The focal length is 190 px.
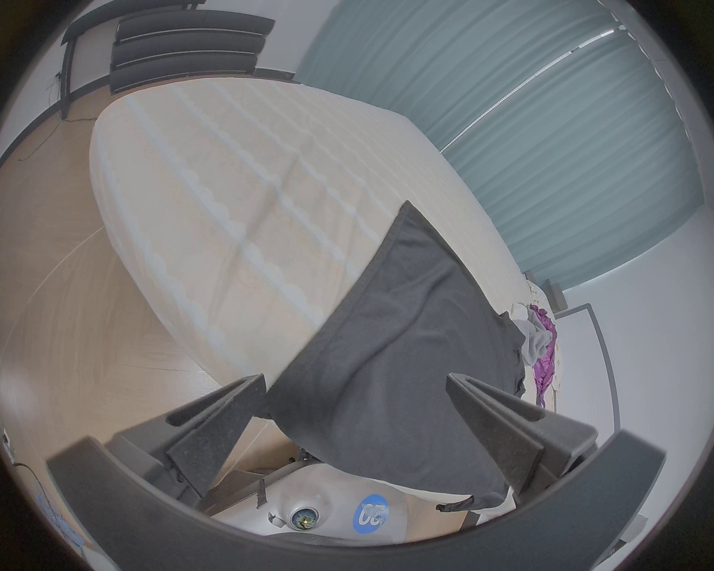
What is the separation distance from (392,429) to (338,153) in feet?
1.40

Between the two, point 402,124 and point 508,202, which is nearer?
point 402,124

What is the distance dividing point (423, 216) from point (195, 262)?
392mm

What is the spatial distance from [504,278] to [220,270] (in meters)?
0.94

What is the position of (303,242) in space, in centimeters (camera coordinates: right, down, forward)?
(-5.7, -4.6, 20.1)

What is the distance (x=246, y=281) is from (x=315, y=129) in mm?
334

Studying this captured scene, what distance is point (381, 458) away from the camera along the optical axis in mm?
160

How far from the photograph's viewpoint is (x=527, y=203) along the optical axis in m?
1.15

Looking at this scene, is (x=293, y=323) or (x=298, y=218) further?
(x=298, y=218)

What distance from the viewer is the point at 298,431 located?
13.8 centimetres

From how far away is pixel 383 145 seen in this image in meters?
0.47

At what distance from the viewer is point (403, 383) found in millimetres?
207

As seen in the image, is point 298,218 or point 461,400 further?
point 298,218

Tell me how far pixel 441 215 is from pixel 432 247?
0.623ft

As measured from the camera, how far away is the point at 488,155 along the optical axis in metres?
1.10

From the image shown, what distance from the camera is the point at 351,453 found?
5.88 inches

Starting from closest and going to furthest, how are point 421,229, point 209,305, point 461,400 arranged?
point 461,400 < point 209,305 < point 421,229

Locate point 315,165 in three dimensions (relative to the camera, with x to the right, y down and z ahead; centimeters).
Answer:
(-6.2, -18.2, 26.1)

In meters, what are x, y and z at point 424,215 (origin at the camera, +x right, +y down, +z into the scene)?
(0.154, -0.160, 0.411)

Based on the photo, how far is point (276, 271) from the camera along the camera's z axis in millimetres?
173

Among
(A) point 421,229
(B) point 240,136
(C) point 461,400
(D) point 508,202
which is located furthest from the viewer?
(D) point 508,202

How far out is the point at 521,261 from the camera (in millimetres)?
1454

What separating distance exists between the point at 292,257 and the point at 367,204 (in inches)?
6.67
